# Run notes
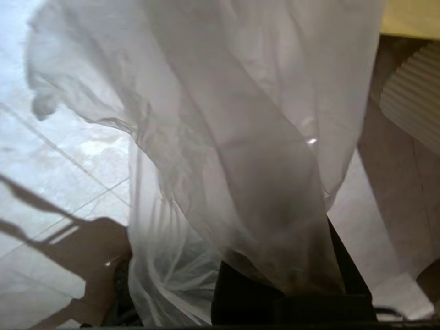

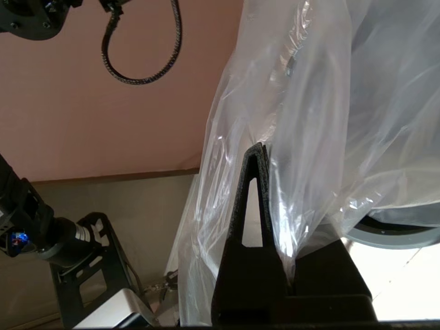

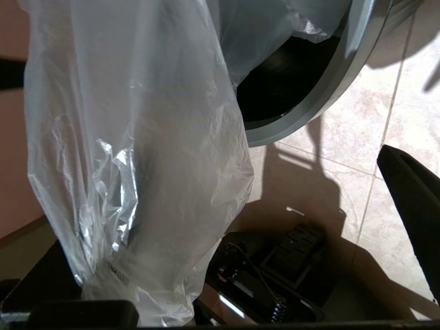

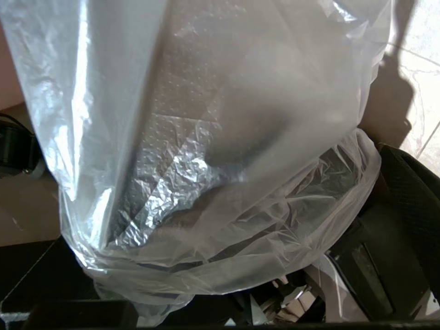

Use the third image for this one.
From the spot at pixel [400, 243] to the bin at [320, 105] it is 44.7 cm.
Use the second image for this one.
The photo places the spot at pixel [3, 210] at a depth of 47.5 cm.
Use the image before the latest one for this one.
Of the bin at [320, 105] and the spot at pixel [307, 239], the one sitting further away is the spot at pixel [307, 239].
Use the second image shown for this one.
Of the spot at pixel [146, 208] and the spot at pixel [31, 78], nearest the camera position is the spot at pixel [31, 78].
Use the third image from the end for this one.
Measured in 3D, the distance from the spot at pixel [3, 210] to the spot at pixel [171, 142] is 47.3 cm.
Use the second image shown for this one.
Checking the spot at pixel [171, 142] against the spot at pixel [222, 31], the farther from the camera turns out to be the spot at pixel [171, 142].
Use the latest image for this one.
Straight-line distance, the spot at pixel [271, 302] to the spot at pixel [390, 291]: 17.6 cm.
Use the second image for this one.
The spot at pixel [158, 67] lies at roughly 73.6 cm from the camera.
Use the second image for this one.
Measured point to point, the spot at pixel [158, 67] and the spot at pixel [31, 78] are 26.0 cm apart.
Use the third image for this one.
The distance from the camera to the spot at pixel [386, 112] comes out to 40.8 cm.
